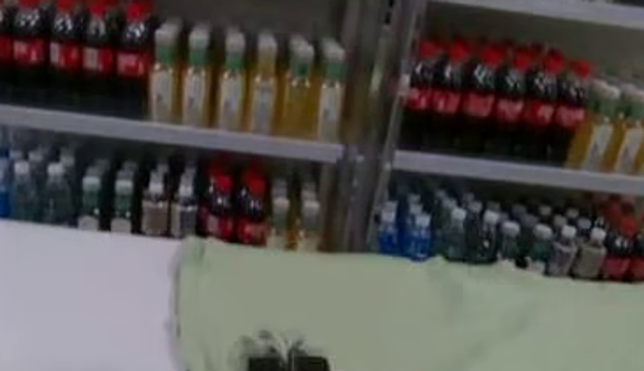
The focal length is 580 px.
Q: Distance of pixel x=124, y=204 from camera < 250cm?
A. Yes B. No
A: A. Yes
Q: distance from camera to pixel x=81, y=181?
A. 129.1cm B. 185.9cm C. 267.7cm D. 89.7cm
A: A. 129.1cm
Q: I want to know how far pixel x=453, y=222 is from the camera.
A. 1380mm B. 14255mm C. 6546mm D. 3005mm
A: A. 1380mm
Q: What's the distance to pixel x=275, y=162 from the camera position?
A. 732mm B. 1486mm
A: B. 1486mm
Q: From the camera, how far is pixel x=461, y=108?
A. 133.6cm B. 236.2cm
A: A. 133.6cm
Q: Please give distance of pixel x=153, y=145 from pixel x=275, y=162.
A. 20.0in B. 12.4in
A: B. 12.4in
